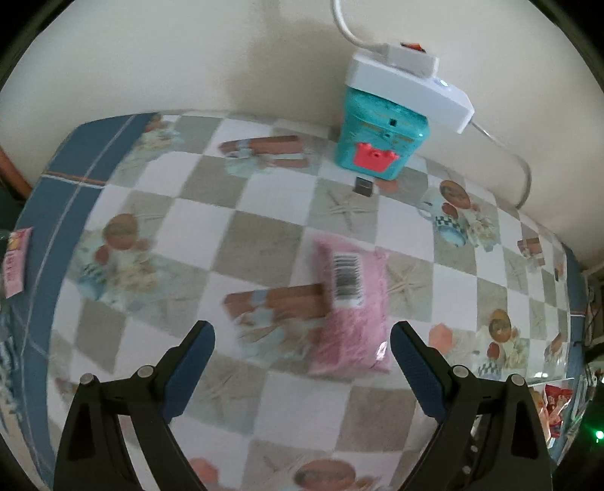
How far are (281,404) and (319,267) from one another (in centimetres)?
11.4

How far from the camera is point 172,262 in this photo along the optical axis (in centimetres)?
17.8

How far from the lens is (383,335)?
142 millimetres

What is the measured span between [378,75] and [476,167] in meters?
0.21

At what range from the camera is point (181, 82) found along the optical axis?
20.8cm

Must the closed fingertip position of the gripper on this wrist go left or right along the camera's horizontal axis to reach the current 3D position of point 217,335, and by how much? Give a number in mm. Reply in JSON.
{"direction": "left", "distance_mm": 64}

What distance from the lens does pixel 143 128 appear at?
0.23 metres

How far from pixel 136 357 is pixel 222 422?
0.09 m

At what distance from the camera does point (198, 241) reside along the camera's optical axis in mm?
188

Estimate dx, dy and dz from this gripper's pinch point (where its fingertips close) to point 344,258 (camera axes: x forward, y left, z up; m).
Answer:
(0.026, -0.030, 0.035)

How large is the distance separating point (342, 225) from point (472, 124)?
0.562ft

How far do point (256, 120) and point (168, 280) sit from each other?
21.2 cm

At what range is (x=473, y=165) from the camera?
0.775 feet

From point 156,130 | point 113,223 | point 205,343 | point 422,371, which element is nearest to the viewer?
point 422,371

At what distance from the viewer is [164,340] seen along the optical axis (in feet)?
0.51

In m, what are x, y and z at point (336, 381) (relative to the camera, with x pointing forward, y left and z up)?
(0.159, -0.027, -0.093)

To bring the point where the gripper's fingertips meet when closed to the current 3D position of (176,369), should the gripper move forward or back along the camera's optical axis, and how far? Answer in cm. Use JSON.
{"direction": "back", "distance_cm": 6.2}

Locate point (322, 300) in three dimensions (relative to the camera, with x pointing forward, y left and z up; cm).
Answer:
(18.1, -1.7, -3.2)

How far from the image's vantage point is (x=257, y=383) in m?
0.15

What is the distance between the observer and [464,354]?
6.77 inches

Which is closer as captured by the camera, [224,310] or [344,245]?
[224,310]

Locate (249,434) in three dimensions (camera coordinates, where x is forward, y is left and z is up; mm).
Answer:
(137, 39, -134)

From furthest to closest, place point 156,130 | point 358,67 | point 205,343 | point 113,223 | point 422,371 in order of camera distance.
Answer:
point 156,130
point 113,223
point 358,67
point 205,343
point 422,371

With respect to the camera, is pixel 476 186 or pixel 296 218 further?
pixel 476 186

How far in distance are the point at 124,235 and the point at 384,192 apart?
0.889 feet

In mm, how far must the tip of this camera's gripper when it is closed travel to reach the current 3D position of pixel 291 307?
47
